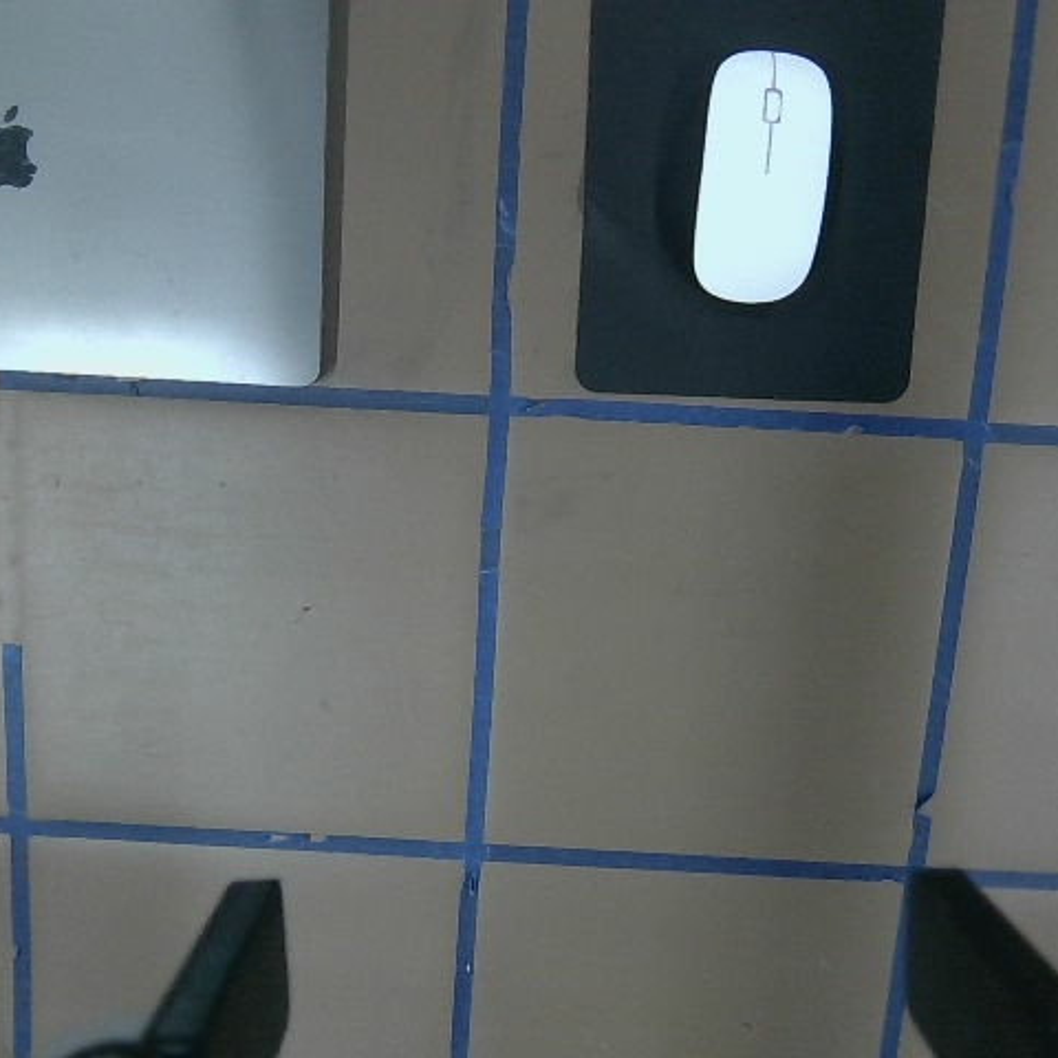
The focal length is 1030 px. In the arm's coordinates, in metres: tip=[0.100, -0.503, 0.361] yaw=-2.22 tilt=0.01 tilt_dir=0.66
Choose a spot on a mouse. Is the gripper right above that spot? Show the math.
Mouse: at (765, 159)
Going straight down, the gripper lands at: (546, 564)
Error right in the image ≈ 0.105 m
Error up in the image ≈ 0.190 m
Image right, in the arm's axes = (cos(yaw), sin(yaw)) = (cos(-2.22), sin(-2.22)) = (-0.605, -0.797)
Image up, in the arm's axes = (-sin(yaw), cos(yaw)) = (0.797, -0.605)
Move = error right · image right + error up · image up = 0.105 · (-0.605, -0.797) + 0.190 · (0.797, -0.605) = (0.088, -0.199) m
Target = tip + move = (0.100, -0.503) + (0.088, -0.199) = (0.188, -0.702) m
Distance to move = √(0.088² + (-0.199)²) = 0.218 m
Lined up (within 0.02 m)? 0.218 ≥ 0.02, so no
